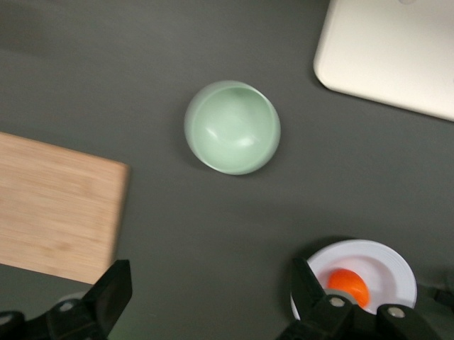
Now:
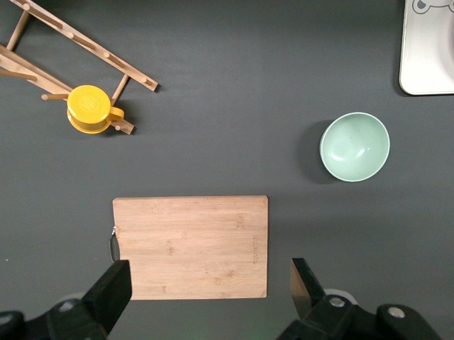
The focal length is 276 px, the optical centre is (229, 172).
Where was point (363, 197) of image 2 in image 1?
[243, 197]
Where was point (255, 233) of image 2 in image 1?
[101, 205]
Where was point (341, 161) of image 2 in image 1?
[222, 144]
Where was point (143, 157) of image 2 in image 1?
out of view
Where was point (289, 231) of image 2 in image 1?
[145, 214]
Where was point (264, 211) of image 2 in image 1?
[118, 182]
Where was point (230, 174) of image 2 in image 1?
[87, 126]
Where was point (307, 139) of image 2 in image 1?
[189, 108]
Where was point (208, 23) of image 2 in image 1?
out of view
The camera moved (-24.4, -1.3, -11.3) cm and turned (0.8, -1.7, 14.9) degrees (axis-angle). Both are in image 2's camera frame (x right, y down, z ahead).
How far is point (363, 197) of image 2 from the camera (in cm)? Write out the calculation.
Match in image 1: (243, 197)
Lens distortion: small
Without the rotation = (243, 197) rotated by (-0.8, 1.7, -14.9) degrees = (258, 195)
Disparity in x = 258 − 363 = -105 px
Pixels from centre = 258 − 229 = 29 px
Depth = (focal length × move right − pixels from centre × move ahead) / disparity = (276 × (-24.4) − 29 × (-11.3)) / (-105) = (-6734.4 − (-327.7)) / (-105) = -6406.7 / (-105) = 61.0 cm
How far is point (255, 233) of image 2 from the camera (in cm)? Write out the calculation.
Match in image 1: (101, 205)
Lens distortion: small
Without the rotation = (101, 205) rotated by (-0.8, 1.7, -14.9) degrees = (123, 239)
Disparity in x = 123 − 255 = -132 px
Pixels from centre = 123 − 229 = -106 px
Depth = (focal length × move right − pixels from centre × move ahead) / disparity = (276 × (-24.4) − (-106) × (-11.3)) / (-132) = (-6734.4 − 1197.8) / (-132) = -7932.2 / (-132) = 60.1 cm
